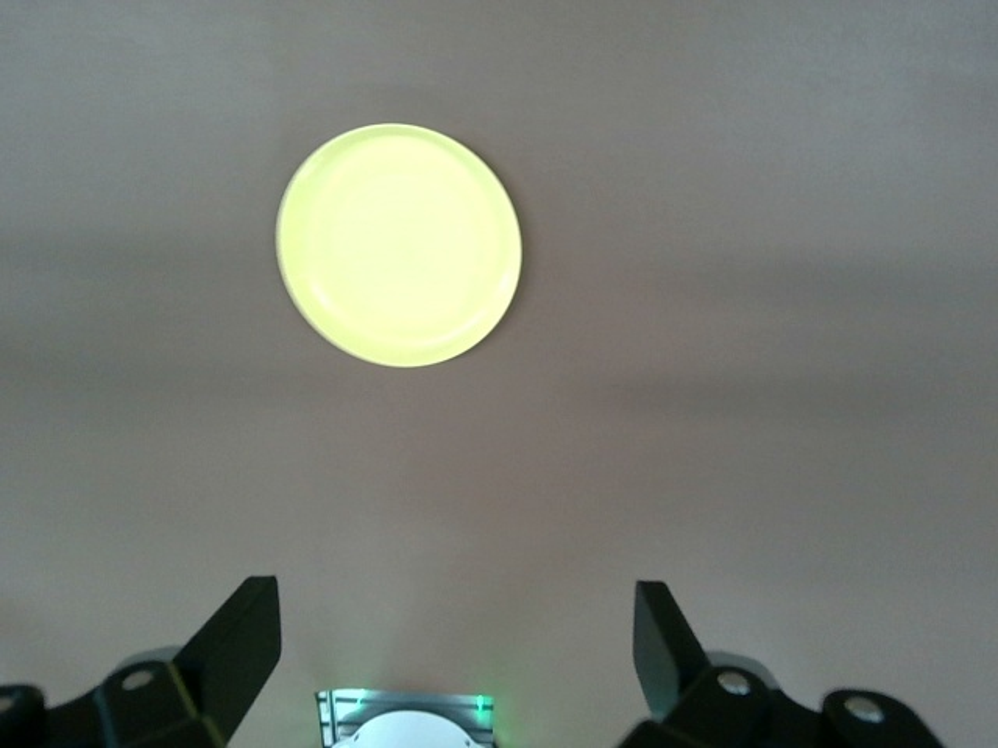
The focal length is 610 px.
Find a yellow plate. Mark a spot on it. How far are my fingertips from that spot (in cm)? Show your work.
Where the fingertips would meet: at (463, 595), depth ≈ 16.4 cm
Yellow plate: at (399, 232), depth ≈ 46.8 cm
Forward = object depth - fingertip depth = 46.8 - 16.4 = 30.4 cm
Right of the fingertips ≈ -6.9 cm
Down from the fingertips ≈ -17.1 cm
Total distance = √(forward² + right² + down²) = √(30.4² + (-6.9)² + (-17.1)²) = 35.6 cm
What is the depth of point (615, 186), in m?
0.453
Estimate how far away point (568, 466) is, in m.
0.546
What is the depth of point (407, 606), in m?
0.614
